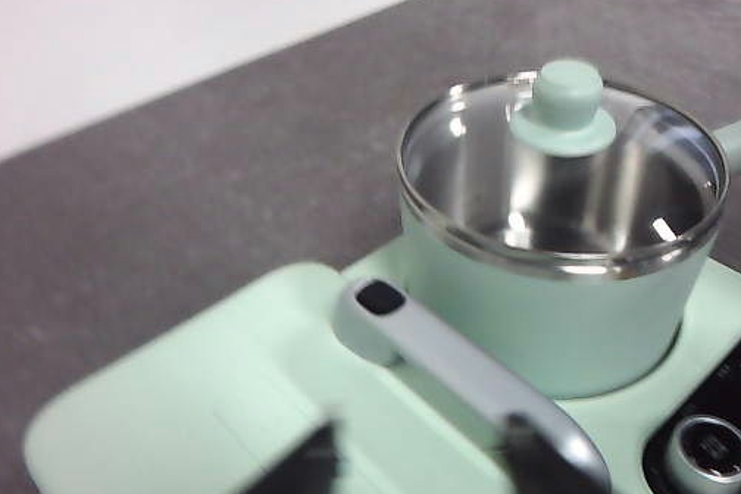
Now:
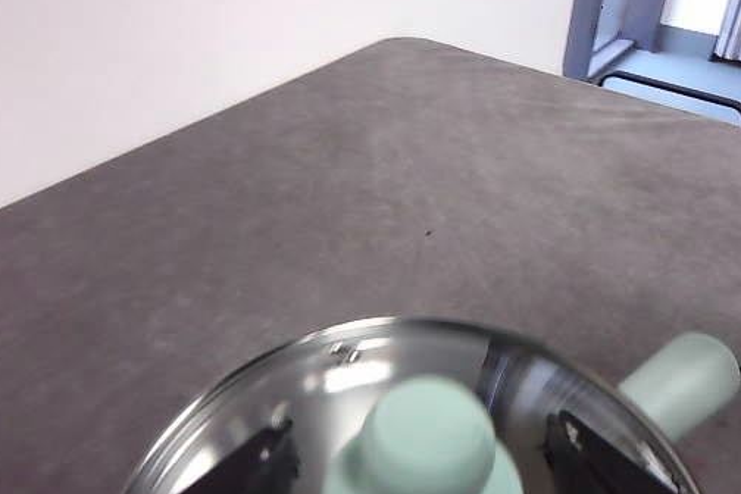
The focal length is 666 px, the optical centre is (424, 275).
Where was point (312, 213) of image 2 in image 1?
[486, 71]
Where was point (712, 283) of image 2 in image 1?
out of view
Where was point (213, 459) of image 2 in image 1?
[450, 126]
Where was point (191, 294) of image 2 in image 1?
[397, 118]
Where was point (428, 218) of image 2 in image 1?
hidden
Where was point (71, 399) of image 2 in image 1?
[323, 170]
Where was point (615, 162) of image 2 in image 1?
out of view
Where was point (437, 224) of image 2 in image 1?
hidden
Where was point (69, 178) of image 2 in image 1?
[307, 38]
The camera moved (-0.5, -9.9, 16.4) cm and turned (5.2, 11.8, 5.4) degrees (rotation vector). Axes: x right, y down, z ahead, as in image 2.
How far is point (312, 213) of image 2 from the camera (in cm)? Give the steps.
Match in image 1: (486, 71)
Lens distortion: small
With the camera's turn undone = (486, 71) rotated by (-5.2, -11.8, -5.4) degrees = (332, 136)
Parallax in y = 136 - 213 = -77 px
Pixels from centre = 136 - 275 = -139 px
Depth = (focal length * move down - pixels from centre * move ahead) / parallax = (666 * (-9.9) - (-139) * 16.4) / (-77) = (-6593.4 - (-2279.6)) / (-77) = -4313.8 / (-77) = 56.0 cm
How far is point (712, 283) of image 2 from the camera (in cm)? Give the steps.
Match in image 1: out of view, so can't triangulate
Estimated depth ≈ 51.5 cm
